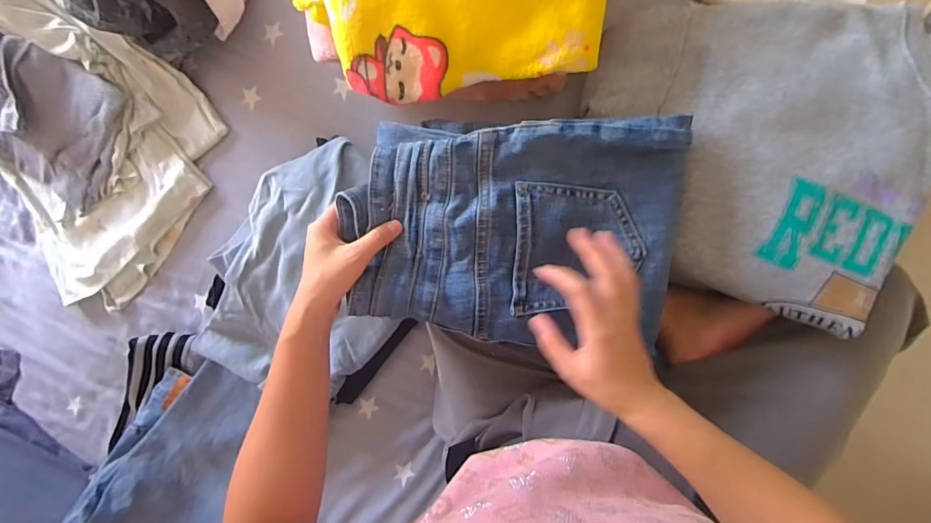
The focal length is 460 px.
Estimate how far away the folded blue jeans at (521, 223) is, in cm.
43.6
